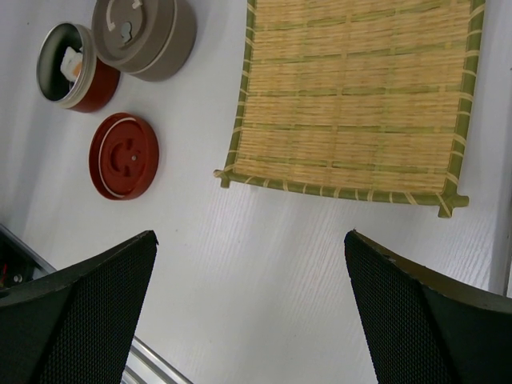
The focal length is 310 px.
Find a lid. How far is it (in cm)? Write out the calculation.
Pixel: (122, 156)
Opposite edges: (120, 199), (127, 113)
Size in pixels = √((127 − 120)² + (199 − 113)²) = 86 px
True size ≈ 11.5 cm
Depth = focal length × true size ÷ size in pixels = 310 × 11.5 ÷ 86 = 41.5 cm
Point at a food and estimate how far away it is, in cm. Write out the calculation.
Pixel: (73, 62)
Opposite edges: (66, 78), (76, 52)
Size in pixels = √((76 − 66)² + (78 − 52)²) = 28 px
True size ≈ 4.1 cm
Depth = focal length × true size ÷ size in pixels = 310 × 4.1 ÷ 28 = 45.4 cm
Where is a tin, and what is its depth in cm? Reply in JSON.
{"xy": [90, 90], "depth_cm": 41.5}
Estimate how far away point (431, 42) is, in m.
0.26
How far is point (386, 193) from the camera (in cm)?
26.0
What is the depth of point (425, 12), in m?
0.26
